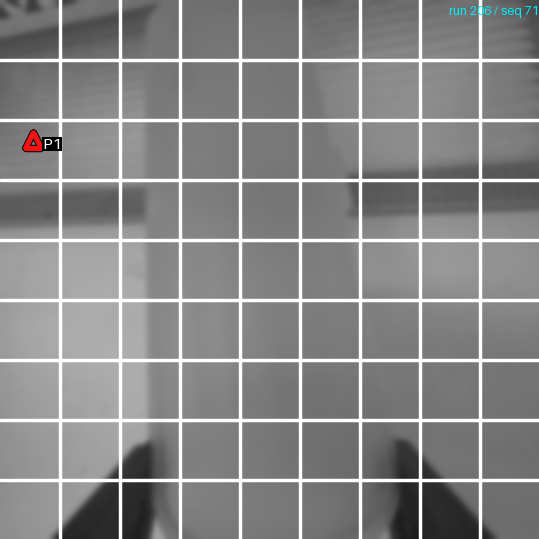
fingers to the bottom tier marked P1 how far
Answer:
Looks like 0.273 meters.
